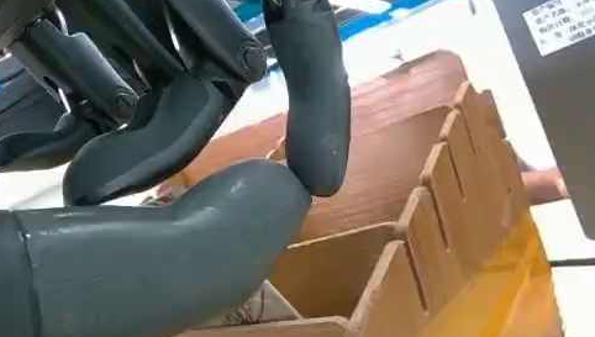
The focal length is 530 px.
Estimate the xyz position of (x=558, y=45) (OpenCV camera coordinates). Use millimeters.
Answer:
(156, -74, 317)

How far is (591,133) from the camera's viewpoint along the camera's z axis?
0.32 meters

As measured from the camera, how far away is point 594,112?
319 mm

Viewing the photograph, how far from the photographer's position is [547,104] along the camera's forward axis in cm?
33.0

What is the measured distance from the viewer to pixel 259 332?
135 mm

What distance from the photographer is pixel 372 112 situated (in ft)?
0.88

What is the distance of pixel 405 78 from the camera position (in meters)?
0.26

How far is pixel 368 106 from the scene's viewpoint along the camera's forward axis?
0.27m

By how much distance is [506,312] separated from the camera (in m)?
0.18

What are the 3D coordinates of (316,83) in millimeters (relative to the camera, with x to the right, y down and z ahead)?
(5, -22, 137)

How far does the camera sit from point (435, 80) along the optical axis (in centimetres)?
24.9

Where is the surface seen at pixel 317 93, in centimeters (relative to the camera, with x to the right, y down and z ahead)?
(0.5, -1.9, 13.7)

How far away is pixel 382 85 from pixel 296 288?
131 millimetres
